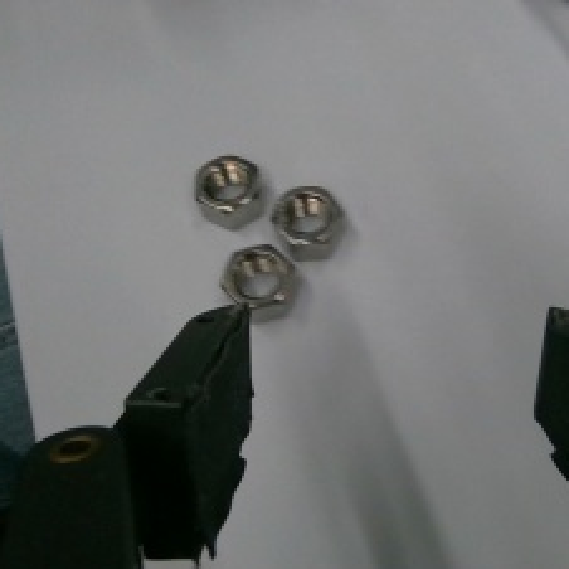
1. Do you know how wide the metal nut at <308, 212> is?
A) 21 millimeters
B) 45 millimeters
A
